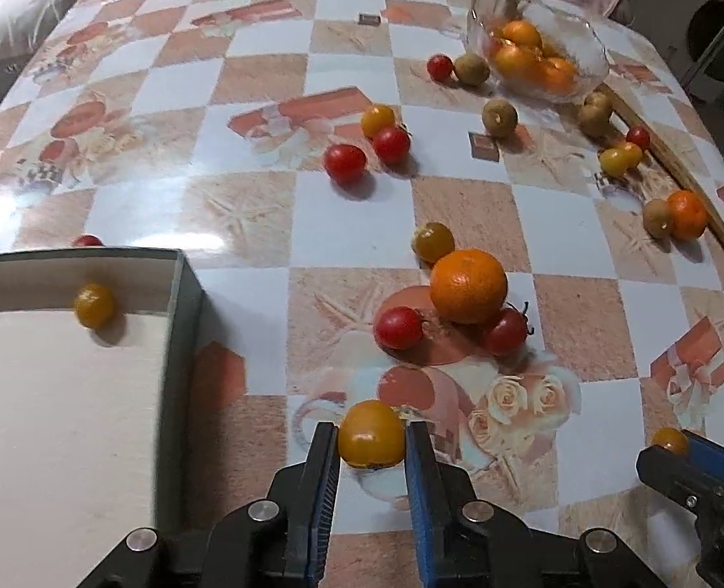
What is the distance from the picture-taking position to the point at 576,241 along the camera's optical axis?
0.226 m

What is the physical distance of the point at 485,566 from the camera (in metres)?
0.060

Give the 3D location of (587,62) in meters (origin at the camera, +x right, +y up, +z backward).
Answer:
(0.198, 0.214, -0.277)

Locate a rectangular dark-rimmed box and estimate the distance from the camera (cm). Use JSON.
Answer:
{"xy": [189, 309], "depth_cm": 17.1}

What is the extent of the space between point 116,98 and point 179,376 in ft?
0.789

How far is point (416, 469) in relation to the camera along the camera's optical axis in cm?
9.0

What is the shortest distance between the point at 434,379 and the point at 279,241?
10.5 centimetres

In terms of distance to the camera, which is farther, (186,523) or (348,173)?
(348,173)

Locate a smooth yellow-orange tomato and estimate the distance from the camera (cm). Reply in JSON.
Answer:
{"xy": [371, 434], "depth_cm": 11.0}

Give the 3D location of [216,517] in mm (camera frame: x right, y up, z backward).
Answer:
(-66, -98, -150)

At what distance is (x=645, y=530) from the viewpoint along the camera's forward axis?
157 millimetres

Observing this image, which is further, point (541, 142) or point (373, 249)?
point (541, 142)

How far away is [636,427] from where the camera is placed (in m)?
0.181

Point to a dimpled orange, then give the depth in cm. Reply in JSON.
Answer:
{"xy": [467, 286], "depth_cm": 17.3}

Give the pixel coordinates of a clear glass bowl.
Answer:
(583, 32)

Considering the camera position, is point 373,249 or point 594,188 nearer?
point 373,249

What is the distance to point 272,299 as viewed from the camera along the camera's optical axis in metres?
0.193

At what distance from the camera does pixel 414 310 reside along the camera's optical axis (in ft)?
0.594

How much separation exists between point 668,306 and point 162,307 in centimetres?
30.8

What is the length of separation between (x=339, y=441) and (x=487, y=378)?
10.1 centimetres

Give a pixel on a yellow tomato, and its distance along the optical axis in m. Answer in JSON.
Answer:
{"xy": [94, 305], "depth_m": 0.164}

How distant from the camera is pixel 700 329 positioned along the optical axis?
213 mm
